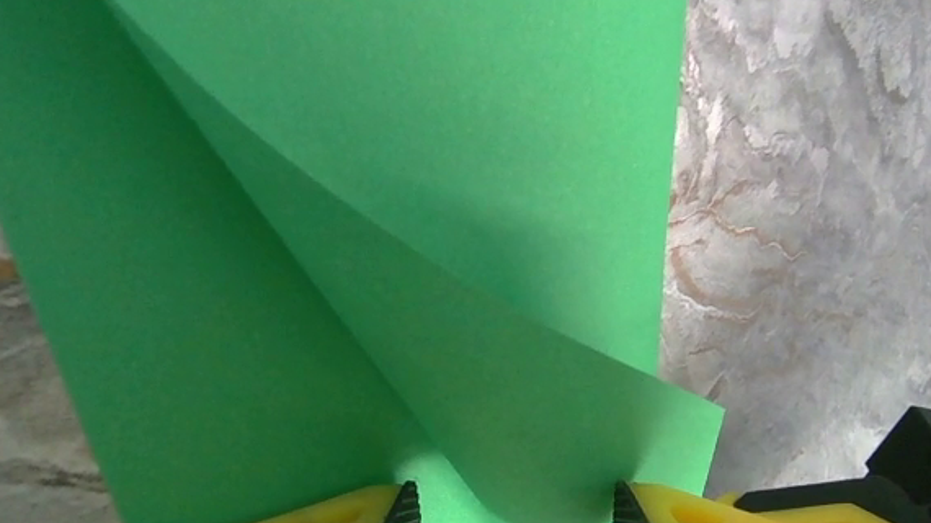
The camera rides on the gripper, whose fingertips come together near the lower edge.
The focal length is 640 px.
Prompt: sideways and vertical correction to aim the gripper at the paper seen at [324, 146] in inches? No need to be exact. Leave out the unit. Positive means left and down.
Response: [+1, -2]

